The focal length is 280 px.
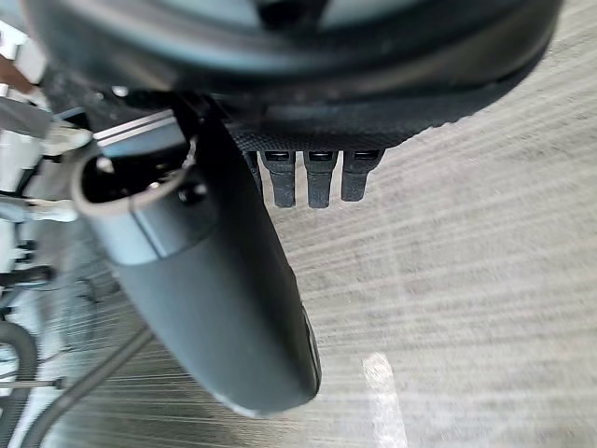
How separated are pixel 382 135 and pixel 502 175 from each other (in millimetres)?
570

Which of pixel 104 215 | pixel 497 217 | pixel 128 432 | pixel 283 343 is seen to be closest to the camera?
pixel 104 215

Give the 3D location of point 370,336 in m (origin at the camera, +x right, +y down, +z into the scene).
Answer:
(0.147, 0.233, 0.596)

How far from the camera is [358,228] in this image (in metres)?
0.653

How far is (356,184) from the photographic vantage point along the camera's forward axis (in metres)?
0.147

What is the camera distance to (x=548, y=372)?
0.441 metres

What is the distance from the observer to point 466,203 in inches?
21.48

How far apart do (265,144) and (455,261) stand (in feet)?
1.826

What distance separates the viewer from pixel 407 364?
21.69 inches

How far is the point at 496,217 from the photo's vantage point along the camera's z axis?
51.6 cm

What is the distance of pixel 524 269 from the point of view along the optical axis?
0.481 m

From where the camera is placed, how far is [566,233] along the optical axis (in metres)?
0.459

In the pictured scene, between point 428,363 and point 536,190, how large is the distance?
0.369 m

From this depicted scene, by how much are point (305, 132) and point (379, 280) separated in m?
0.580

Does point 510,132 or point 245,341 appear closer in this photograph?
point 245,341

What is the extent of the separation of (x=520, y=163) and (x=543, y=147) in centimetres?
4.4

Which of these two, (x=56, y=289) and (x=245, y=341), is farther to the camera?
(x=56, y=289)

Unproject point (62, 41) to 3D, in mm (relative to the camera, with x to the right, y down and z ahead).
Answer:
(-36, -28, 41)

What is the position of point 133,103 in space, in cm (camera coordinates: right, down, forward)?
(-2.9, -2.2, 4.9)

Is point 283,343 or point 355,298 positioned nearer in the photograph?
point 283,343

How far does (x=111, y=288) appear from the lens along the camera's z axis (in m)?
0.967

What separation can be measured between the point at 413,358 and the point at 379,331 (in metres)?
0.079

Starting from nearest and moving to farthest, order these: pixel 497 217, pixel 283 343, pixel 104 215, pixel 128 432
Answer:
1. pixel 104 215
2. pixel 283 343
3. pixel 497 217
4. pixel 128 432
